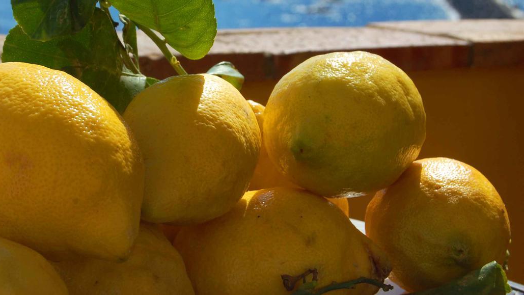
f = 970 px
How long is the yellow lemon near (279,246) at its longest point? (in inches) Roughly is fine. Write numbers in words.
four inches
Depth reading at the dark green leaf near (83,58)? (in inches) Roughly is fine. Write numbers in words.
twenty inches
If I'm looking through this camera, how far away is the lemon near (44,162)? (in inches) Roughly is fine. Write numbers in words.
sixteen inches
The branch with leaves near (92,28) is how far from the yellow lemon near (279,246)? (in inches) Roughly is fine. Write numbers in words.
six inches
